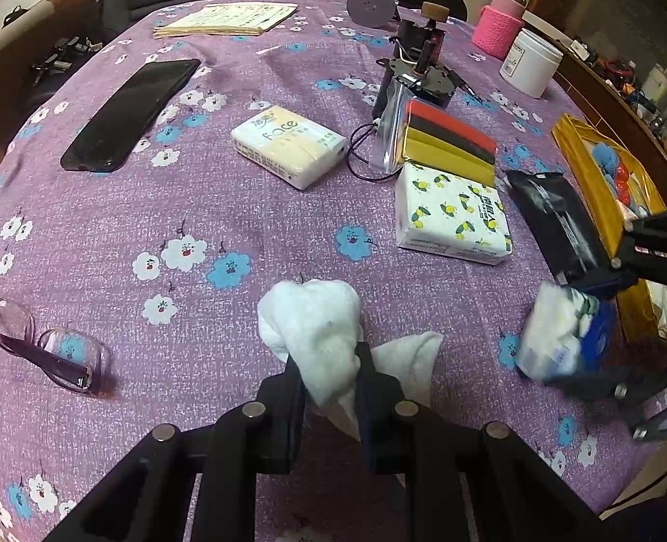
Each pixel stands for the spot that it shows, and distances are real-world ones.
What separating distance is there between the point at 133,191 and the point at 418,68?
0.223m

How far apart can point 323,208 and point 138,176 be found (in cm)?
13.5

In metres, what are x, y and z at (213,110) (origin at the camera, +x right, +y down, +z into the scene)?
(-0.100, -0.135, 0.210)

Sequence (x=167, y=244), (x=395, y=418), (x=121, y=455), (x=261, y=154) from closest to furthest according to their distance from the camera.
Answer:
(x=395, y=418)
(x=121, y=455)
(x=167, y=244)
(x=261, y=154)

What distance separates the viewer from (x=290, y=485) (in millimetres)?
107

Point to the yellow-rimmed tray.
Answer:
(588, 175)

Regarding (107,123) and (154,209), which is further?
(107,123)

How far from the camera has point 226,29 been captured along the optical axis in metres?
0.296

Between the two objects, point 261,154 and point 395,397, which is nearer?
point 395,397

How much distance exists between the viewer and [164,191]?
168 mm

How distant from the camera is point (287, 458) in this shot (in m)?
0.064

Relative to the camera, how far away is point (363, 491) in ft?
0.360

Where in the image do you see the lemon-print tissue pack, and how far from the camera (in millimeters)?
(450, 221), 159 millimeters

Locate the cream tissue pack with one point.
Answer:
(288, 146)

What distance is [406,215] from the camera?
16.0 cm

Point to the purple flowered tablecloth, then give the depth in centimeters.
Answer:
(234, 219), 16.6 centimeters

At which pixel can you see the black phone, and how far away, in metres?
[130,115], 0.189 metres

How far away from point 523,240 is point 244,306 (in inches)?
7.97

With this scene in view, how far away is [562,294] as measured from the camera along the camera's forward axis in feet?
0.411

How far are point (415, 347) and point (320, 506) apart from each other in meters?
0.085

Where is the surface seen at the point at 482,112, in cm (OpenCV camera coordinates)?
(16.5, -17.6, 26.7)

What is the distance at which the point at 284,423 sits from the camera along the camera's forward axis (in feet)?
0.244
